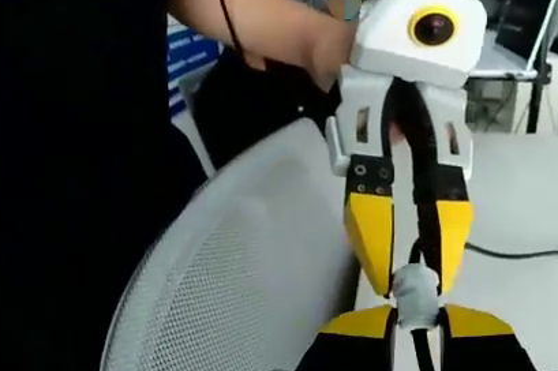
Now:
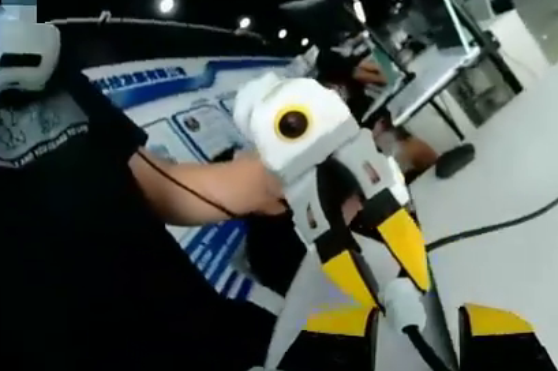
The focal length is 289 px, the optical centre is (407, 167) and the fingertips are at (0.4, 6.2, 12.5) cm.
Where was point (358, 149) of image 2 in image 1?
[448, 103]
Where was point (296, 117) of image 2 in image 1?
[444, 27]
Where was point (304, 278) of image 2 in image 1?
[262, 158]
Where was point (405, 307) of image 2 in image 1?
[427, 301]
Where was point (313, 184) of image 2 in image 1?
[381, 92]
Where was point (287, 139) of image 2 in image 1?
[411, 35]
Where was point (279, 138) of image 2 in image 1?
[407, 27]
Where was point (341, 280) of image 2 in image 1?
[368, 228]
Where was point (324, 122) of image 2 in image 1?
[452, 53]
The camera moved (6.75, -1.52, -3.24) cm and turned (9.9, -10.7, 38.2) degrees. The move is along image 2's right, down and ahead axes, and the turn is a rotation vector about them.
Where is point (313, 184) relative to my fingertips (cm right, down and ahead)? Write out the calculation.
In image 1: (381, 92)
Lens distortion: small
Without the rotation = (381, 92) rotated by (-9.9, 10.7, -38.2) degrees = (408, 154)
Shift in x = 408 - 313 = 95 px
Pixels from centre = 408 - 407 = 1 px
Depth = (focal length * move right - pixels from centre * move ahead) / shift = (289 * 6.75 - 1 * (-3.24)) / 95 = (1950.75 - (-3.24)) / 95 = 1953.99 / 95 = 20.6 cm
Right of the camera ~ -6.9 cm
Down from the camera ~ 1.3 cm
From the fingertips = (right, down, depth) - fingertips = (-6.9, 1.3, 20.6) - (0.4, 6.2, 12.5) = (-7.3, -4.9, 8.1) cm
Between the fingers? no
